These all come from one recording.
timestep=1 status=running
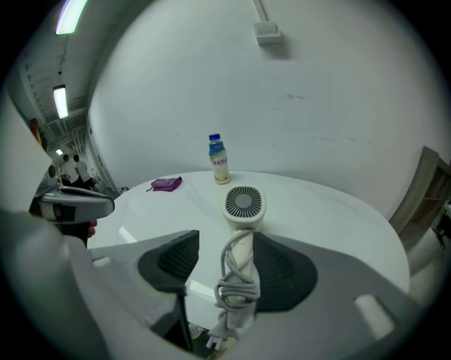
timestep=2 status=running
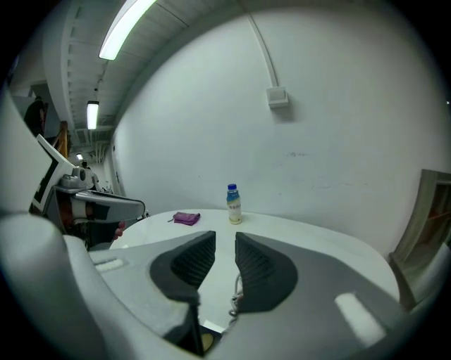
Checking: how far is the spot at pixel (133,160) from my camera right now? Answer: About 52.0 inches from the camera.
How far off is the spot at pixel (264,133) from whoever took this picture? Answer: It's 18.9 inches away.
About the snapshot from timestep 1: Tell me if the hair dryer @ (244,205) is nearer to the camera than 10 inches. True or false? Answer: true
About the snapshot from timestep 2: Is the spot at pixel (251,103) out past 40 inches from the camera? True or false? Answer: false
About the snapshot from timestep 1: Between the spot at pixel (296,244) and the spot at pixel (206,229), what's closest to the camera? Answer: That's the spot at pixel (296,244).
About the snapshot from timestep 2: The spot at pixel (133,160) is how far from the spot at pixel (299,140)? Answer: It comes to 77.7 inches.
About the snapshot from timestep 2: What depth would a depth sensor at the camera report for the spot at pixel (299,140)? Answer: Its depth is about 16.3 inches.
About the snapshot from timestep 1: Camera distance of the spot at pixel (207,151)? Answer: About 21.7 inches.
